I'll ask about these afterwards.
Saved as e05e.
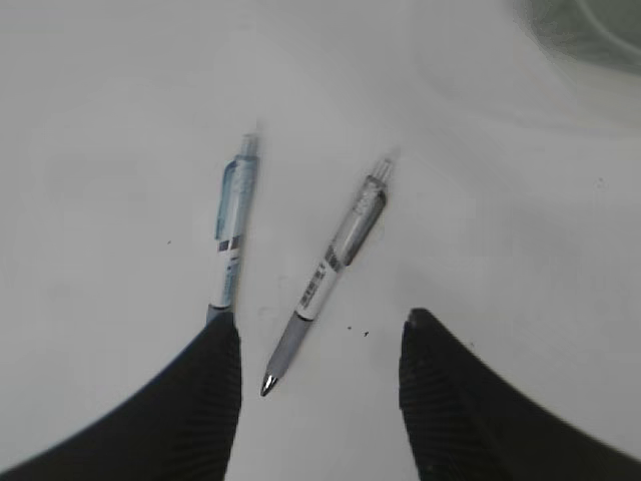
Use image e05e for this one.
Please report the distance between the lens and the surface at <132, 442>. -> Roughly 68 millimetres from the viewpoint.
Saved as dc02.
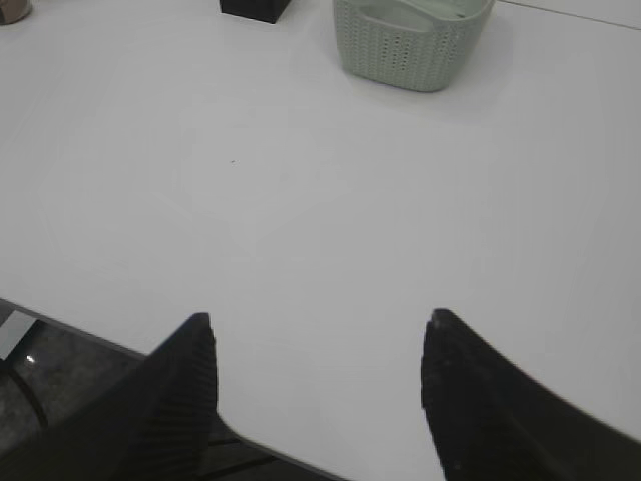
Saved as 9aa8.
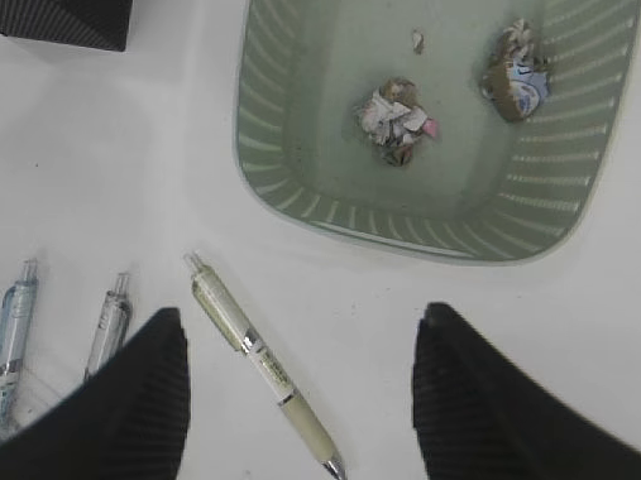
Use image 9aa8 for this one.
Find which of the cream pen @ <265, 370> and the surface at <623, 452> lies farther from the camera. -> I think the cream pen @ <265, 370>.
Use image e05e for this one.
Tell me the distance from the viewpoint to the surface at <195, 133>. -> Close to 267 millimetres.
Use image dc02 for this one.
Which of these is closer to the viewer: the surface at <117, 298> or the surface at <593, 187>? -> The surface at <117, 298> sits closer.
